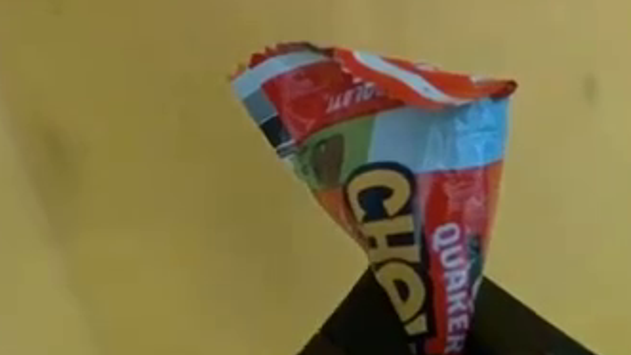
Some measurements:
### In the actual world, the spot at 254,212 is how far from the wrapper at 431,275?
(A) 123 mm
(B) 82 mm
B

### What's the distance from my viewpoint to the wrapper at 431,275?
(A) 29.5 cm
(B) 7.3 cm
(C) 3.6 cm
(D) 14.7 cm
B

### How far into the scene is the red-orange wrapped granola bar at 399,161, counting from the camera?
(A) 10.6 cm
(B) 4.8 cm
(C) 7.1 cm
C

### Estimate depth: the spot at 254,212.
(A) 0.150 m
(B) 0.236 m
A

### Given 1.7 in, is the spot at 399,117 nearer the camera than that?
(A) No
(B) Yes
A

